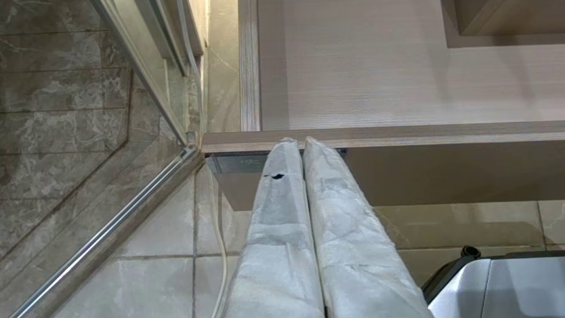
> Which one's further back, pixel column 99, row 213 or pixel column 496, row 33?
pixel column 99, row 213
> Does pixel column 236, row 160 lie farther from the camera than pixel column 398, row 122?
nope
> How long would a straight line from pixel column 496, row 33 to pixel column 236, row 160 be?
41.5 centimetres
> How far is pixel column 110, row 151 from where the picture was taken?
75.7 centimetres
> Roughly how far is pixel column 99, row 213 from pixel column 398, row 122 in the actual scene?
49.9 centimetres
